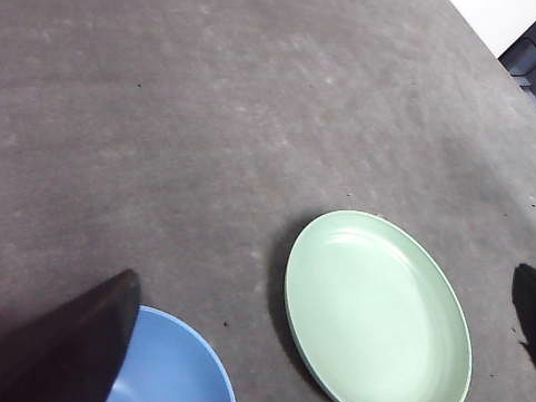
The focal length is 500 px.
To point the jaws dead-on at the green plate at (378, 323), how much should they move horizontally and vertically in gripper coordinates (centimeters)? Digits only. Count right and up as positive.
4.4, -22.8
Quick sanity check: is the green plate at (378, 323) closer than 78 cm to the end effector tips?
Yes
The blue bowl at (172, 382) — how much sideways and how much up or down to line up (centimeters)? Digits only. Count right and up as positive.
-10.0, -17.5
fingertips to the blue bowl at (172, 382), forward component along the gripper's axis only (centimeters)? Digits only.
14.8
